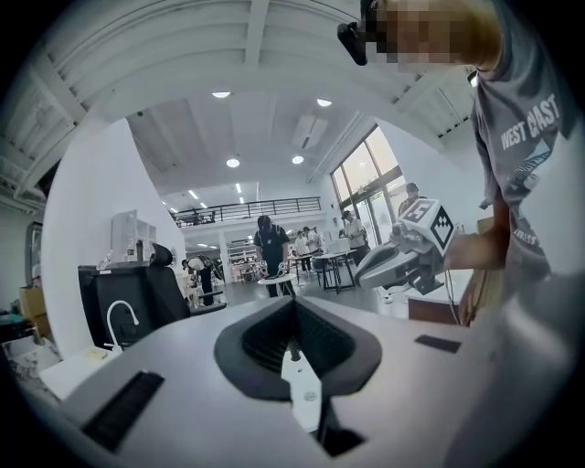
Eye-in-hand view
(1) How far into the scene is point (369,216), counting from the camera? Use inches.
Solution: about 188.1 inches
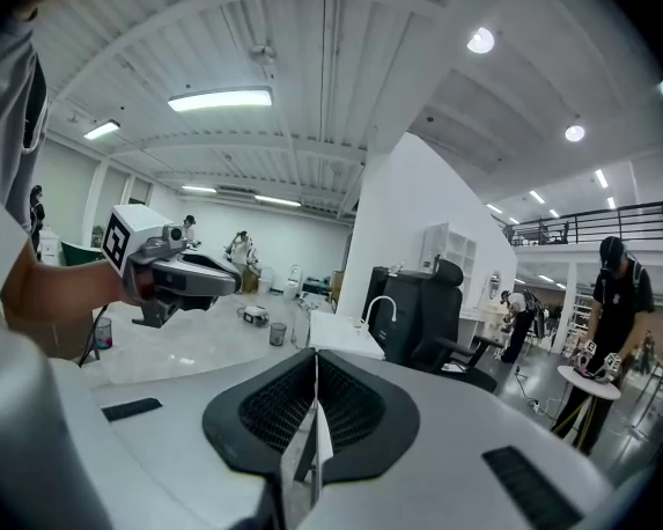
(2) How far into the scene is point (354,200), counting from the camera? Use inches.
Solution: about 135.0 inches
